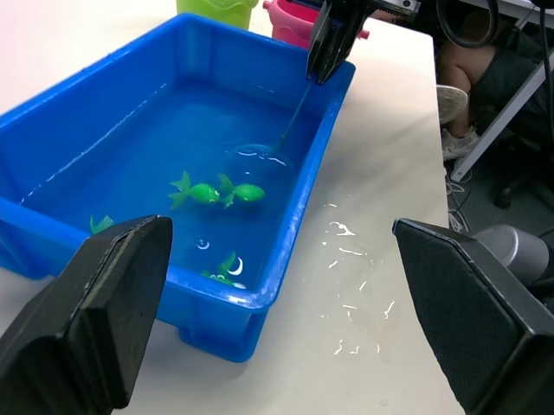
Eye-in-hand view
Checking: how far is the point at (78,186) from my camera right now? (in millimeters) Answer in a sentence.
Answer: Along the camera's viewing axis, the point at (78,186) is 261 mm out.
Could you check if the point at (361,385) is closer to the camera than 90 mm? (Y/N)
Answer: N
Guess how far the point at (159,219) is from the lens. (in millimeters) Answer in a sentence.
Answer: The estimated depth of the point at (159,219) from the camera is 89 mm.
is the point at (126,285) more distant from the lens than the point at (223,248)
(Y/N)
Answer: N
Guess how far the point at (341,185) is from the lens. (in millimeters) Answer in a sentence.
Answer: The distance from the camera to the point at (341,185) comes out to 343 mm.
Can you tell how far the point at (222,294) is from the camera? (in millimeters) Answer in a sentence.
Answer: From where the picture was taken, the point at (222,294) is about 150 mm away.
